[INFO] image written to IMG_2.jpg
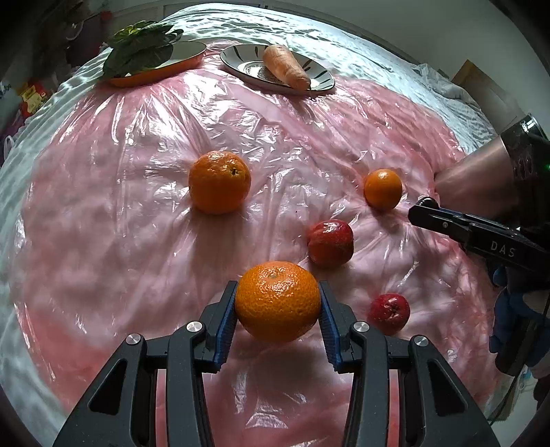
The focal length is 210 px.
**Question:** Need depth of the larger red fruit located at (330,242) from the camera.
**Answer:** 137 mm

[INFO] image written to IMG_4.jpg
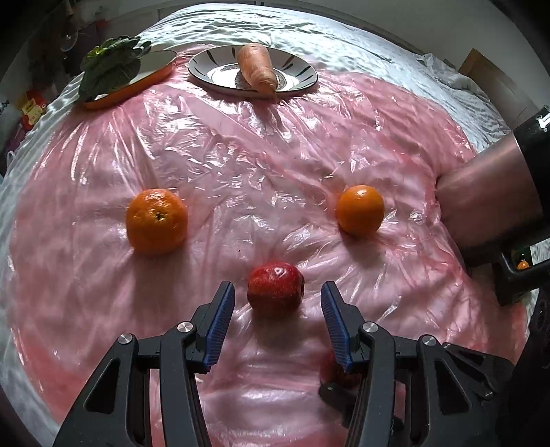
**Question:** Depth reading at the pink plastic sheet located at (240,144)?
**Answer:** 169 mm

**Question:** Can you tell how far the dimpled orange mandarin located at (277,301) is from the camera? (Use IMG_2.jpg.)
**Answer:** 90 mm

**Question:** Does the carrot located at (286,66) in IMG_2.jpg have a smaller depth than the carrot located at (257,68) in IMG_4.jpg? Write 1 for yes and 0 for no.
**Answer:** 0

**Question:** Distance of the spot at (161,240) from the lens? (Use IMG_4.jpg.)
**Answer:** 115 mm

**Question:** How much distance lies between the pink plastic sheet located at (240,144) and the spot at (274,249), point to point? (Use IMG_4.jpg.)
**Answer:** 95 mm

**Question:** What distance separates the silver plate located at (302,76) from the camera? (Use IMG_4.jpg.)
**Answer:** 262 mm

